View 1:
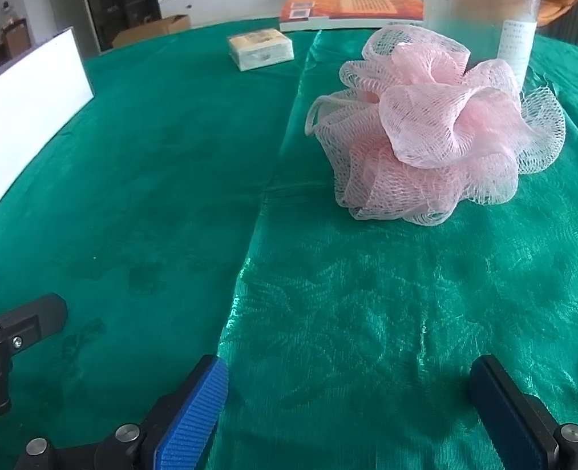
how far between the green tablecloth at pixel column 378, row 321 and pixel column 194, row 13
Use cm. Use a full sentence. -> Measured point to point, the green tablecloth at pixel column 378, row 321 and pixel column 194, row 13 are 306.5 cm apart.
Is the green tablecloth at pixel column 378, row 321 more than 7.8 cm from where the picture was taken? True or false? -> true
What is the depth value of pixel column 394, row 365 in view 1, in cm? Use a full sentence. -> Looking through the camera, pixel column 394, row 365 in view 1 is about 11.3 cm away.
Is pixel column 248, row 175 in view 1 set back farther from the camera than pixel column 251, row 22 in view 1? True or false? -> false
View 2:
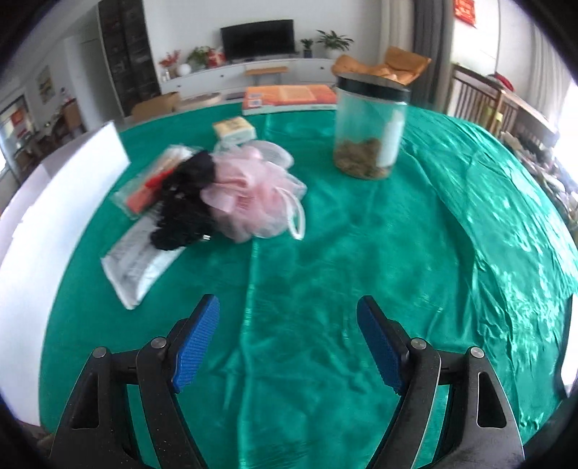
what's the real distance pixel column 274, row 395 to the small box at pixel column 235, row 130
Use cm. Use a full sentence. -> The straight-line distance between pixel column 274, row 395 and the small box at pixel column 235, row 130 is 33.9 cm.
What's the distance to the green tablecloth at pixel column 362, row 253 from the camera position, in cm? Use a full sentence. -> Looking through the camera, the green tablecloth at pixel column 362, row 253 is about 18.9 cm away.
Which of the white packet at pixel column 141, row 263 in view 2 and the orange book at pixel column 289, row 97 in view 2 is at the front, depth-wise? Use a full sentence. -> Of the white packet at pixel column 141, row 263 in view 2 and the orange book at pixel column 289, row 97 in view 2, nearest the camera position is the white packet.
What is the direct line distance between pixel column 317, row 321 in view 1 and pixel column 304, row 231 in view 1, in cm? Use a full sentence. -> The direct distance between pixel column 317, row 321 in view 1 and pixel column 304, row 231 in view 1 works out to 4.8 cm.
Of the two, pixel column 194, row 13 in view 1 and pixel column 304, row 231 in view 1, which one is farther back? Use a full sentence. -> Comparing how far pixel column 194, row 13 in view 1 and pixel column 304, row 231 in view 1 are from the camera, the farther is pixel column 194, row 13 in view 1.
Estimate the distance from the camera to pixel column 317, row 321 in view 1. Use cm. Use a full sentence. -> Pixel column 317, row 321 in view 1 has a depth from the camera of 13.0 cm.
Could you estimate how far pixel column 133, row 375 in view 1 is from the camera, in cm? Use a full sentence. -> Relative to the camera, pixel column 133, row 375 in view 1 sits at a depth of 12.5 cm.
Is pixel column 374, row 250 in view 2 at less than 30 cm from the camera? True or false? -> true
